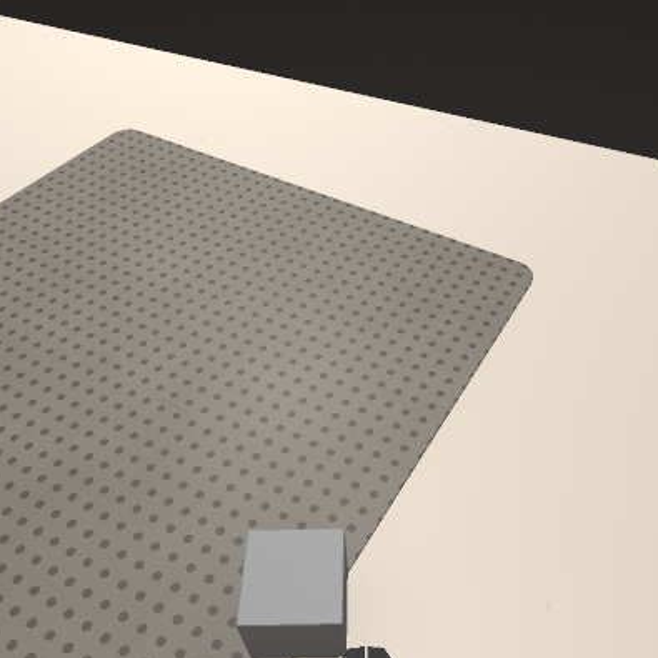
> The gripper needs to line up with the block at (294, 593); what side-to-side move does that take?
left: 0.8 inches
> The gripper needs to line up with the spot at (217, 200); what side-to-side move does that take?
left: 3.2 inches
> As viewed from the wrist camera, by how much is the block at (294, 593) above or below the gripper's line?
up: 0.3 inches
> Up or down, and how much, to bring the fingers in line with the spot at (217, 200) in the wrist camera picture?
up: 5.5 inches
